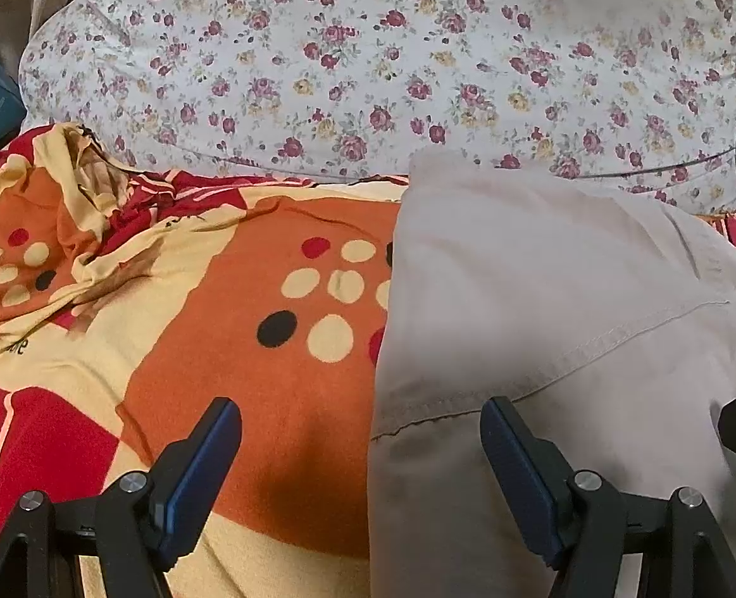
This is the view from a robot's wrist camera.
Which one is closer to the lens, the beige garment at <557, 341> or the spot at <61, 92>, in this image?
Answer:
The beige garment at <557, 341>
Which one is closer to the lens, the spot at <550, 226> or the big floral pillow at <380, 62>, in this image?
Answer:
The spot at <550, 226>
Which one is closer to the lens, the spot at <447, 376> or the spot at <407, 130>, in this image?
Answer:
The spot at <447, 376>
